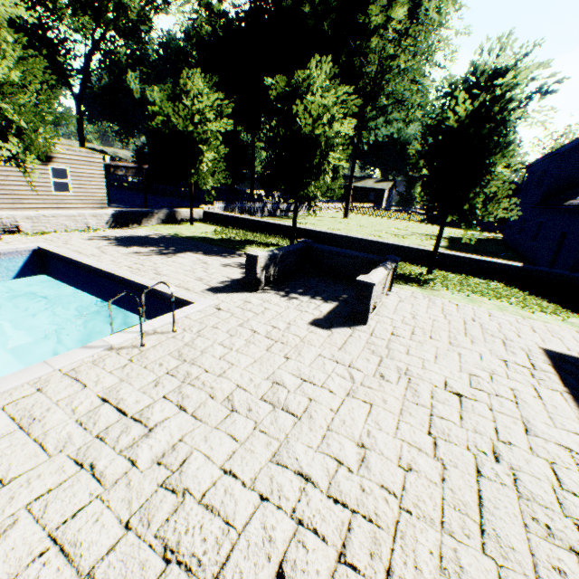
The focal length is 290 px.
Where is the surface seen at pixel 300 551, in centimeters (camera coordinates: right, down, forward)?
(10, 221, 244)

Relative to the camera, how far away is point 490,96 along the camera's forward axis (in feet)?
29.2

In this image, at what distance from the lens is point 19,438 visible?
3.14m

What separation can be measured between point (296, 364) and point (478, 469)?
2768mm

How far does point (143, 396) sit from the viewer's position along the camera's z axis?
3.91 meters

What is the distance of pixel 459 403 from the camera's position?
4465 mm

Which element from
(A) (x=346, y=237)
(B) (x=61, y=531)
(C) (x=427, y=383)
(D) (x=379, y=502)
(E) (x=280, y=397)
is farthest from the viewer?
(A) (x=346, y=237)

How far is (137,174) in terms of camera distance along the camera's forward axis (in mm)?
67312

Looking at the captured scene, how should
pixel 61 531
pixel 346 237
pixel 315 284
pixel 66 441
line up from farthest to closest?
pixel 346 237 > pixel 315 284 > pixel 66 441 > pixel 61 531

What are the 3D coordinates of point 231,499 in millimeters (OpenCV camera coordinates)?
(-559, 2014, 2771)

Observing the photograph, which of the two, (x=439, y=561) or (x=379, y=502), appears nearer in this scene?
(x=439, y=561)

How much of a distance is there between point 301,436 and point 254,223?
15.5m

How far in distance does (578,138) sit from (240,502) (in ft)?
88.6

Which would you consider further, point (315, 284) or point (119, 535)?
point (315, 284)

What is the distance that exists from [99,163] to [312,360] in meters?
20.8

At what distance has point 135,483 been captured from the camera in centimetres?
282

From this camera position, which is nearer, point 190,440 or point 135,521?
point 135,521

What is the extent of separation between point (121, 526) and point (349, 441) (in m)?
2.45

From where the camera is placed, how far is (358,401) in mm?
4281

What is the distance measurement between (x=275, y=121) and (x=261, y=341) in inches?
434

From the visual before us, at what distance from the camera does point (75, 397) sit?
3773 millimetres

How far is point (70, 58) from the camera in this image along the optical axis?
35719 millimetres

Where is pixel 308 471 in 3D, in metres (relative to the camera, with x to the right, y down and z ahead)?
(0.20, 1.97, 3.13)
